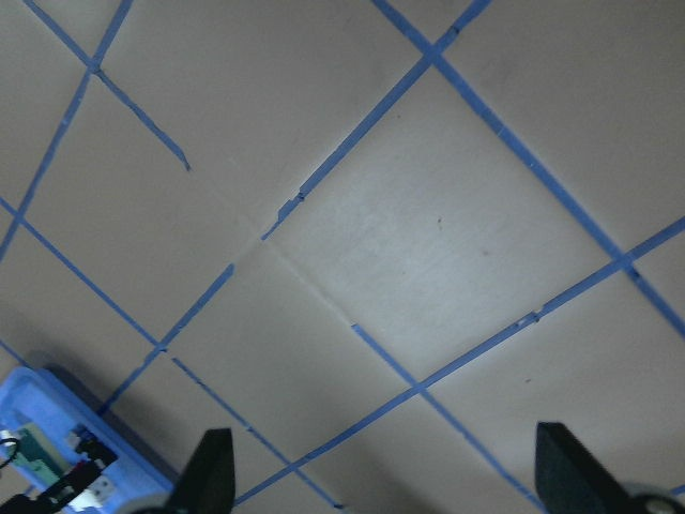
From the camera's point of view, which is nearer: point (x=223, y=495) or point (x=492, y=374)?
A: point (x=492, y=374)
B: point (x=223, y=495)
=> B
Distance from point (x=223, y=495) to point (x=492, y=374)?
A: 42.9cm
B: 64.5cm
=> A
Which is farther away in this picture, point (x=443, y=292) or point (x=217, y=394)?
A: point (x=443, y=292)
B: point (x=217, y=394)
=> B
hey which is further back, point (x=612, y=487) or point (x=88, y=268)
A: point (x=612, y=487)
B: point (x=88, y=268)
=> B
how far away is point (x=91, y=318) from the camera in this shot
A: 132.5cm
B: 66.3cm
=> B
